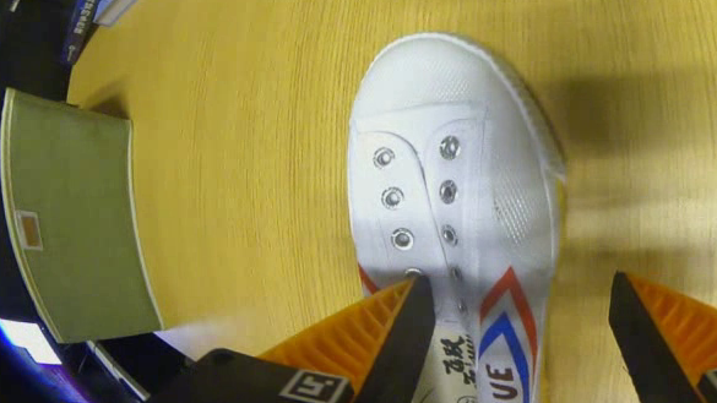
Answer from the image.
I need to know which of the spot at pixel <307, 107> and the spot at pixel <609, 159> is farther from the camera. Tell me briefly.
The spot at pixel <307, 107> is more distant.
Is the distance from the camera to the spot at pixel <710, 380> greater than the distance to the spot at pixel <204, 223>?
no
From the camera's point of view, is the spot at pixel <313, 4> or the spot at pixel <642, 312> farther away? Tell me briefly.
I think the spot at pixel <313, 4>.
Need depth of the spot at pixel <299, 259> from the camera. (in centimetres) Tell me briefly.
The camera is 25.9 cm from the spot at pixel <299, 259>.
